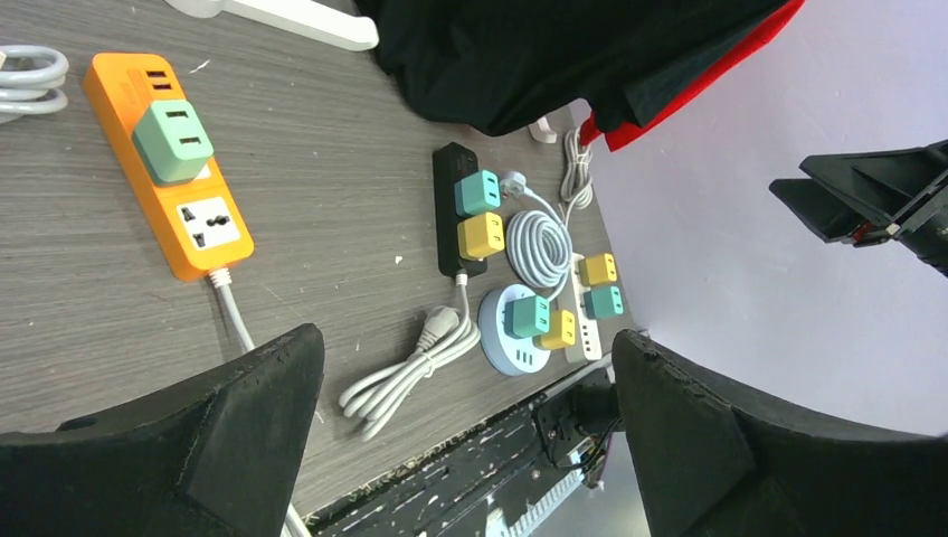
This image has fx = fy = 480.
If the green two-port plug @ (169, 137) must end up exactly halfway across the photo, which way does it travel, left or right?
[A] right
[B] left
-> [A] right
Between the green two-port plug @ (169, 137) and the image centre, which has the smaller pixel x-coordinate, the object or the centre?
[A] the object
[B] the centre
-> [A] the object
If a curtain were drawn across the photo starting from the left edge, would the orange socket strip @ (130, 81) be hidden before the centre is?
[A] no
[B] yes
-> [B] yes
